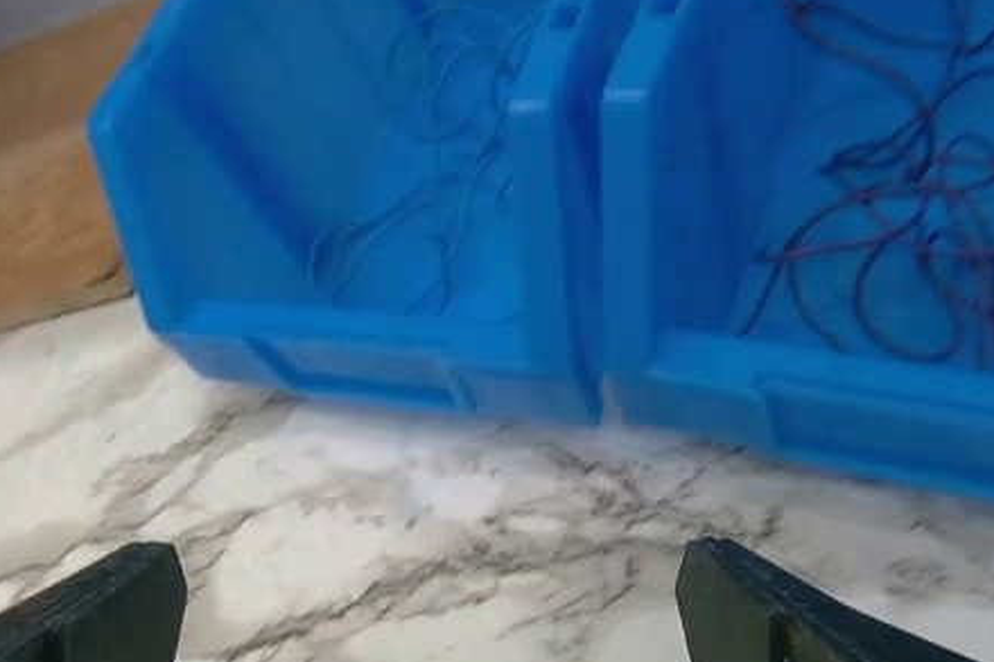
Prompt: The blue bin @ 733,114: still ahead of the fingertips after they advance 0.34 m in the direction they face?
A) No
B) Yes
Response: A

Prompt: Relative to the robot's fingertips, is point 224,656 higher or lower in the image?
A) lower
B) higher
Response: A

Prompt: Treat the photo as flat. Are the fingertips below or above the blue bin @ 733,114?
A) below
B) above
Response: A

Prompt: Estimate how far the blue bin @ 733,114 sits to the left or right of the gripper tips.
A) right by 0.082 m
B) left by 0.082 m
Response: A

